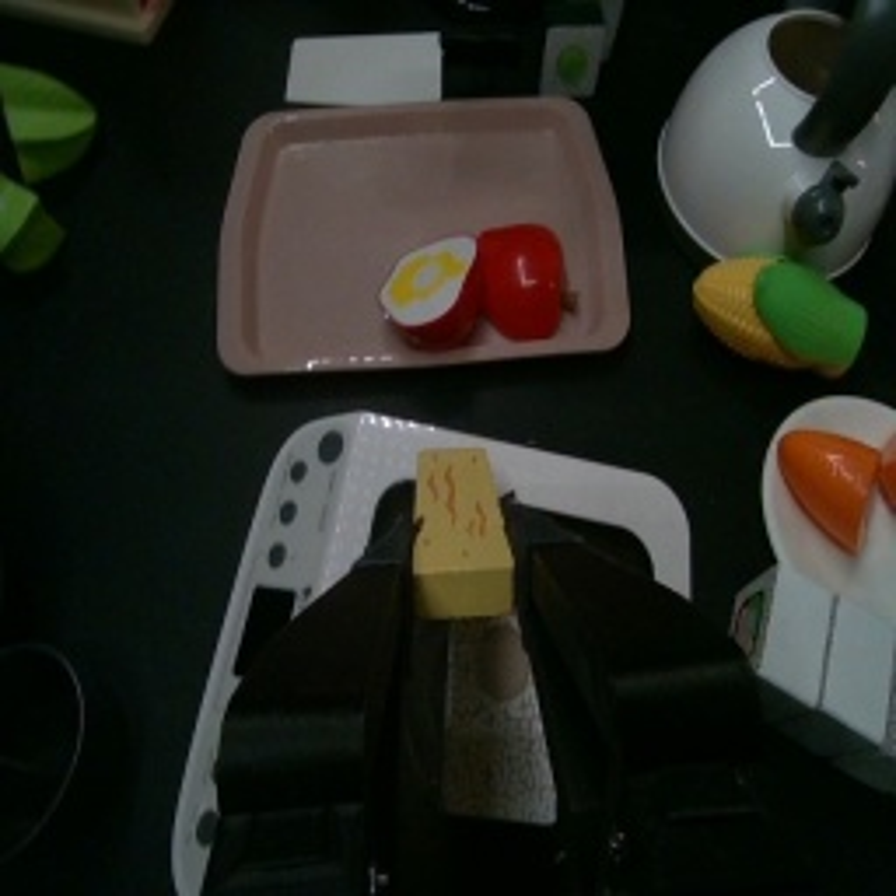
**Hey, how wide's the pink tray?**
Around 14.8 centimetres, I'd say.

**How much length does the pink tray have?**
I make the pink tray about 22.7 centimetres.

